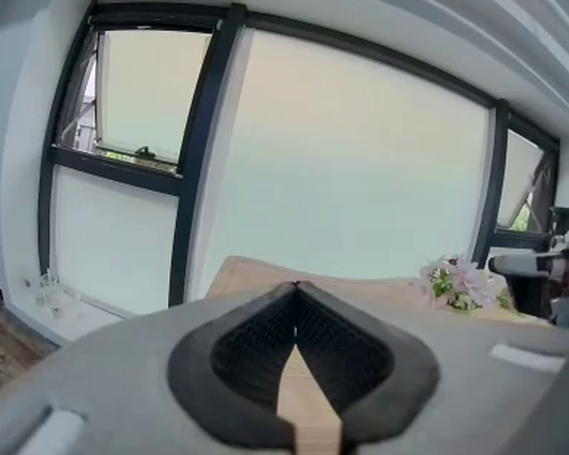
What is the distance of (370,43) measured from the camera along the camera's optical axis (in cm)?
79.7

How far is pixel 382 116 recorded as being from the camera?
950 millimetres

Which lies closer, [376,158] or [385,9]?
[385,9]

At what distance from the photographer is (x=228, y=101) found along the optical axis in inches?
35.73

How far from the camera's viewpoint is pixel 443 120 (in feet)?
3.163

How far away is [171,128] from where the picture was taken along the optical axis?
39.21 inches

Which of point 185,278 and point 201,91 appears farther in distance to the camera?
point 185,278

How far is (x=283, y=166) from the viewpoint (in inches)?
39.10

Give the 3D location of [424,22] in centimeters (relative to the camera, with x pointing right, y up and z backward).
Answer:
(57.1, 79.8, -54.6)

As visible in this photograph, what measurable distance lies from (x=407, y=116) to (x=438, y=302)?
95.6 cm

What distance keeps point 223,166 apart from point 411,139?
0.972 meters

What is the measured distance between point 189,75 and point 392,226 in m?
1.321

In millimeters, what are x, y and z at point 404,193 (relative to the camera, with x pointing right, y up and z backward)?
(626, 158, -1054)

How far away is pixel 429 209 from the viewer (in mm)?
1085

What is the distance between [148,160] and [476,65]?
5.914ft

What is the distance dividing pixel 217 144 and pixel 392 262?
1092 mm

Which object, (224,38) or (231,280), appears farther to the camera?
(224,38)

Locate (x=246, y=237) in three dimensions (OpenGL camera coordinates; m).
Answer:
(-0.182, -0.051, -1.072)

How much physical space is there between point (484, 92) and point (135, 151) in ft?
6.889

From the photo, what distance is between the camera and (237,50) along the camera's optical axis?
0.831 metres

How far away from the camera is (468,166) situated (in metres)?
1.037
